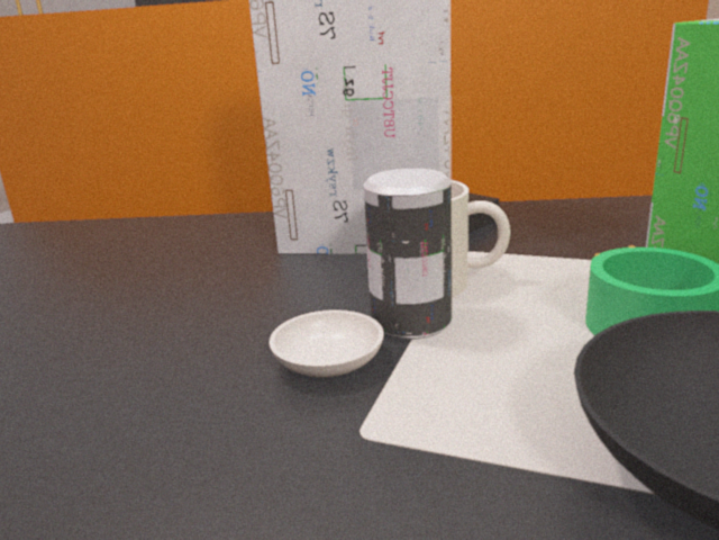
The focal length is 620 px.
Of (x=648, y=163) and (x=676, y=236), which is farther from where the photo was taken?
(x=648, y=163)

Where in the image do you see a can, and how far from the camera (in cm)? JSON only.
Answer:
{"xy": [409, 251], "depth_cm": 45.4}

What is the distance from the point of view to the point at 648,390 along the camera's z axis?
38.1cm

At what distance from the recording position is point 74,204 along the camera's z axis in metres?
1.029

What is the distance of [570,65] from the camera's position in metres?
0.908

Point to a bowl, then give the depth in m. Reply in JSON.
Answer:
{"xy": [326, 342], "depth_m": 0.483}

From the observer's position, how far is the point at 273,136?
24.94 inches

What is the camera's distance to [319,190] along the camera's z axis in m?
0.648

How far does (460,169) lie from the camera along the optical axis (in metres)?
0.975

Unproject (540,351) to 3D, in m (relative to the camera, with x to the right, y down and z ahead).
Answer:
(0.134, 0.060, 0.458)

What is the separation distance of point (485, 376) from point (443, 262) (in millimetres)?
90

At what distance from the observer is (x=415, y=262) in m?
0.457

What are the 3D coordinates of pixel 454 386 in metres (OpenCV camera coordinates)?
(0.065, 0.079, 0.423)

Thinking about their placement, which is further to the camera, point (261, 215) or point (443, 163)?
point (261, 215)

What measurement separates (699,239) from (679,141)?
7.8 centimetres

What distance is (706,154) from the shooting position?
467mm

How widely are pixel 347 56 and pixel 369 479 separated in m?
0.404

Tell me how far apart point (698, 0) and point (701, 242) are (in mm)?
558

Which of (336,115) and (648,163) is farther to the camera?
(648,163)
